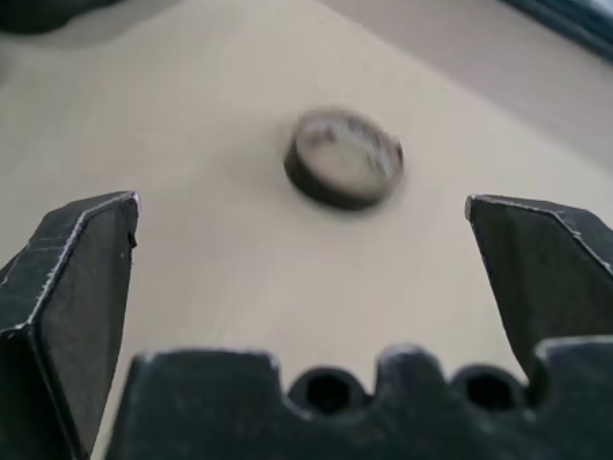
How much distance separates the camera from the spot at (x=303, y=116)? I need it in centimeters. Roughly 27.1 centimeters
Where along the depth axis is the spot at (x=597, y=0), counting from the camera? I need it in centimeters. Roughly 40.4 centimeters
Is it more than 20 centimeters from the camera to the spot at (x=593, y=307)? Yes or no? No
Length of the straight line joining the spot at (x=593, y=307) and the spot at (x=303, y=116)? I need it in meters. Roughly 0.213 meters
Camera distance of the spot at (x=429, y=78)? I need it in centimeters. Roughly 32.9 centimeters
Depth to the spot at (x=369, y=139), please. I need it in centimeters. Roughly 27.2 centimeters
